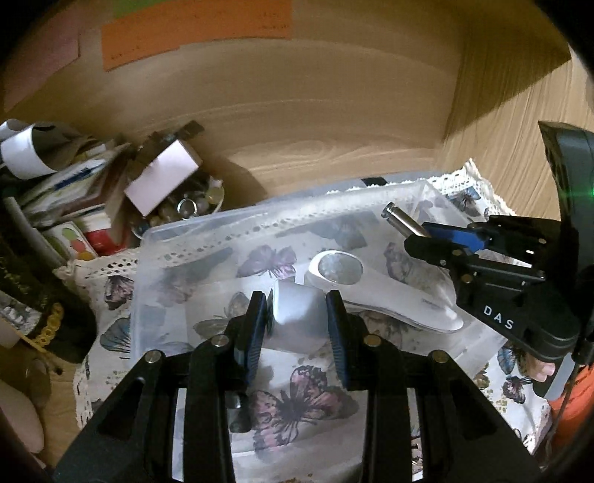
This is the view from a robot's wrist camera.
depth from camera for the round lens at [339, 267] The camera is 17.0 cm from the round lens at [339, 267].
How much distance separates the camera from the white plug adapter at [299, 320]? Somewhere near 10.7 cm.
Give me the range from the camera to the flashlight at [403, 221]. Depth: 17.1 cm.
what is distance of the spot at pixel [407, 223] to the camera 16.9 cm or so.
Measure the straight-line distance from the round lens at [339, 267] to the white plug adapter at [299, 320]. My estimate is 7.3 cm.
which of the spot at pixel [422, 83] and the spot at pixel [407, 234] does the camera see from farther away It's the spot at pixel [422, 83].
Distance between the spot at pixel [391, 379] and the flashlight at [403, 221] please Just about 14.2 cm.
